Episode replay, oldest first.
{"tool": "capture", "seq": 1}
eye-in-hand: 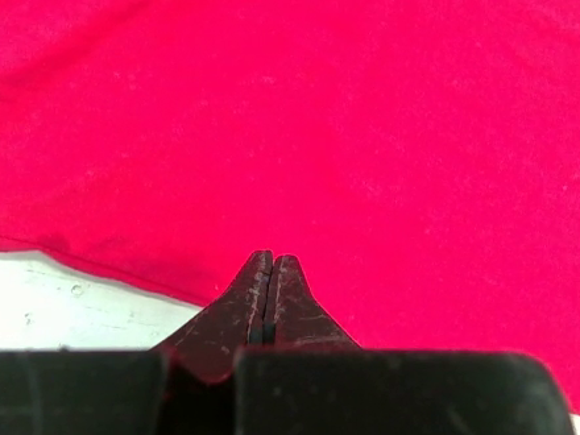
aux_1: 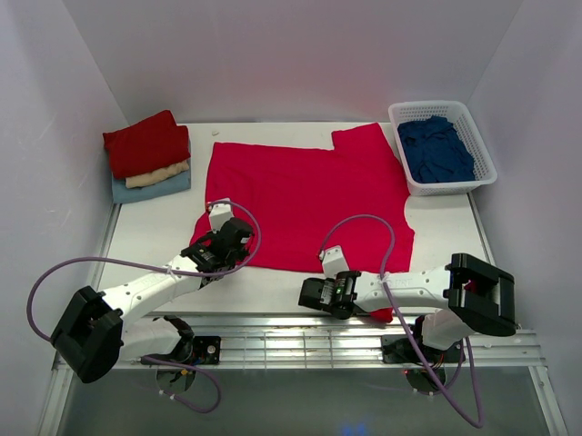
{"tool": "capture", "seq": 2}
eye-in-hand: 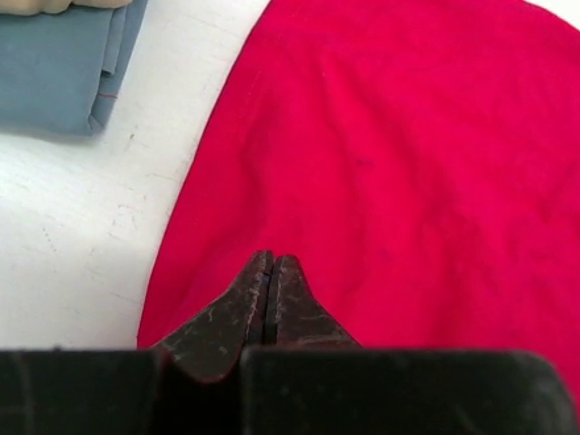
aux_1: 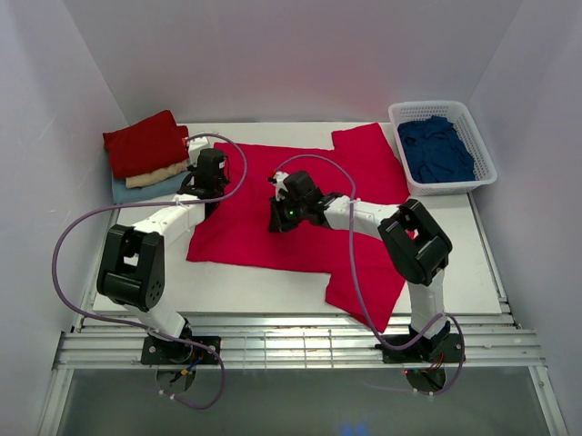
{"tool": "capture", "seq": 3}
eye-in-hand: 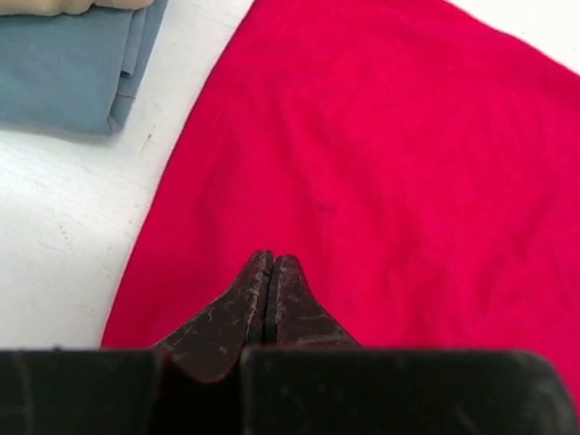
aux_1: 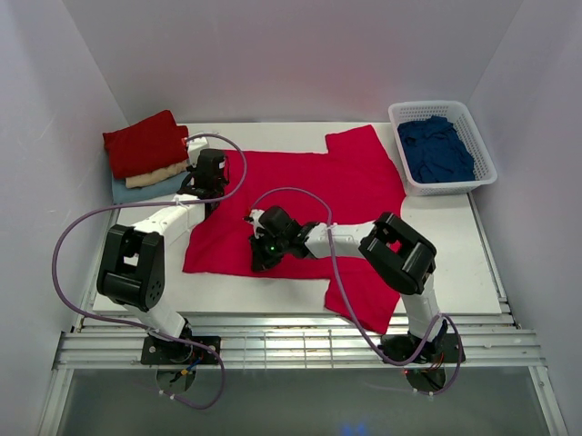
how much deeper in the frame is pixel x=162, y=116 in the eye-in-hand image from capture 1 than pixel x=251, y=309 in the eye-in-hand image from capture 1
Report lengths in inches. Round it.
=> 4 in.
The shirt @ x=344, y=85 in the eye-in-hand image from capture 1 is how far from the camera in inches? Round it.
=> 8 in.
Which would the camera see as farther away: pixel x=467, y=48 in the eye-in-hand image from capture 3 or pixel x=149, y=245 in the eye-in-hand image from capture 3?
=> Pixel x=467, y=48 in the eye-in-hand image from capture 3.
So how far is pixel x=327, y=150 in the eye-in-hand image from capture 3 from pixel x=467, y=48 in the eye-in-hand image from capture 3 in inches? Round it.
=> 4 in.
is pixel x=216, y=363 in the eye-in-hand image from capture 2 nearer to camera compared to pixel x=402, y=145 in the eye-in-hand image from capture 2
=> Yep.
